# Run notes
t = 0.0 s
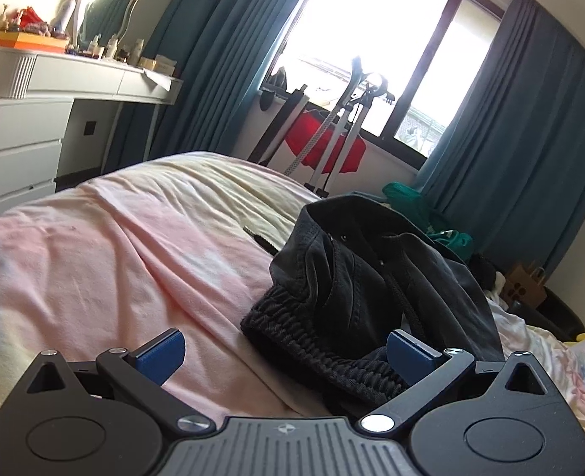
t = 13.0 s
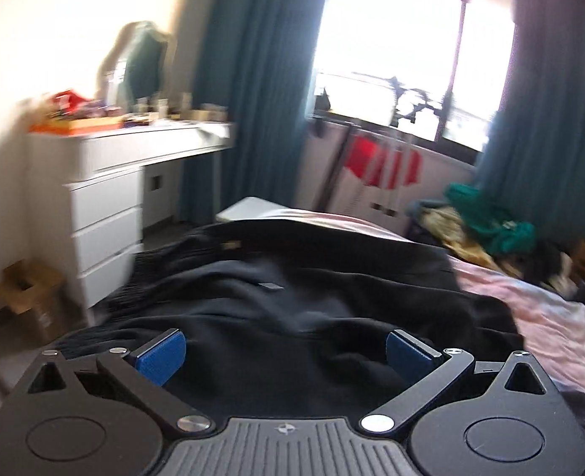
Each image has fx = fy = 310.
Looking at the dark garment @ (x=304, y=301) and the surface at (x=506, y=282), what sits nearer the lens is the dark garment @ (x=304, y=301).
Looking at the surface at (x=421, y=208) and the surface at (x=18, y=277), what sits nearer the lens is the surface at (x=18, y=277).
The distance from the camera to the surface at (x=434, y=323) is 0.44m.
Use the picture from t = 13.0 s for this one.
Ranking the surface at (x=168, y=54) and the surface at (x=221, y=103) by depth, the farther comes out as the surface at (x=221, y=103).
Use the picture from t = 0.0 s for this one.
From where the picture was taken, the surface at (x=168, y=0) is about 1.52m away.
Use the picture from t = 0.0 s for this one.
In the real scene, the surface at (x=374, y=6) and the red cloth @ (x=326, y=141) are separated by 1.23m, point to point.
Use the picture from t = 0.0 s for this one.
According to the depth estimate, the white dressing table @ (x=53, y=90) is 0.78m from the camera.
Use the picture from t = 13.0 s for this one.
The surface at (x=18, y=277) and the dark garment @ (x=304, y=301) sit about 1.36m from each other.
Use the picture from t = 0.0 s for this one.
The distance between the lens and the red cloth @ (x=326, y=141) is 1.45m.
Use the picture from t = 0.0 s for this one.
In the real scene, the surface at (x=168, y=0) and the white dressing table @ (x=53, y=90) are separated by 1.28m, point to point.
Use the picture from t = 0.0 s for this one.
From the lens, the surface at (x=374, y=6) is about 1.68m away.
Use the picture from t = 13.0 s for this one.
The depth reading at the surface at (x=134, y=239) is 1.29m.
